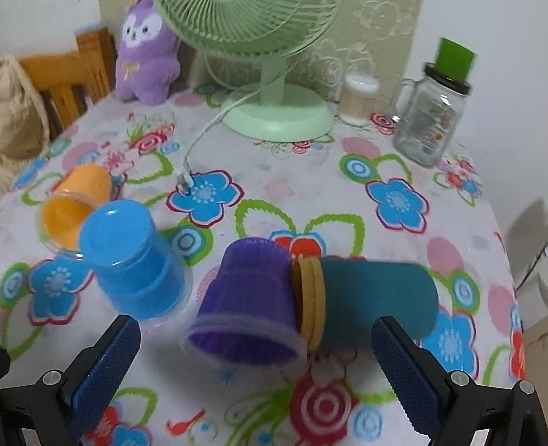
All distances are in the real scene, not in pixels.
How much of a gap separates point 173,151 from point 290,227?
188 millimetres

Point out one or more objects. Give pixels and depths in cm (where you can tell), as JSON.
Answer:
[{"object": "orange cup", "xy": [75, 205]}, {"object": "purple cup", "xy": [252, 304], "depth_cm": 14.5}, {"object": "blue cup", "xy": [134, 264], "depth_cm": 14.9}, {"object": "swab box", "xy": [356, 105], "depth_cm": 39.5}]

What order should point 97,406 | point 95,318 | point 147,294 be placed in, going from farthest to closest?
point 95,318, point 147,294, point 97,406

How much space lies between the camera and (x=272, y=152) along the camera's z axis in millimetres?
346

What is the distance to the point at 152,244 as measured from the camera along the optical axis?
0.161 meters

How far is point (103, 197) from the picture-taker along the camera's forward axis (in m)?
0.221

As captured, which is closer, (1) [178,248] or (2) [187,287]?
(2) [187,287]

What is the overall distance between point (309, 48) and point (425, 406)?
49.2cm

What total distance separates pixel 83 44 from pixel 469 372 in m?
0.785

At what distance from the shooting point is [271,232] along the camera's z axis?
0.870 feet

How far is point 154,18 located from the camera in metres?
0.336

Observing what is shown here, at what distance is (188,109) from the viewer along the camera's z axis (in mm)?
414

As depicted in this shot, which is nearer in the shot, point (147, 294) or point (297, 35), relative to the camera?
point (147, 294)

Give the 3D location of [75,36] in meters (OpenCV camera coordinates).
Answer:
(-0.402, -0.402, 0.372)

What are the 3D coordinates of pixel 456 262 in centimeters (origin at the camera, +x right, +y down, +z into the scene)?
(20.5, 4.0, 26.1)

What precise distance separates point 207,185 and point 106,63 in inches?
16.35

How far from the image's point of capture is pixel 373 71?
1.350 ft

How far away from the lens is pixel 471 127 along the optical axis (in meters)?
0.423
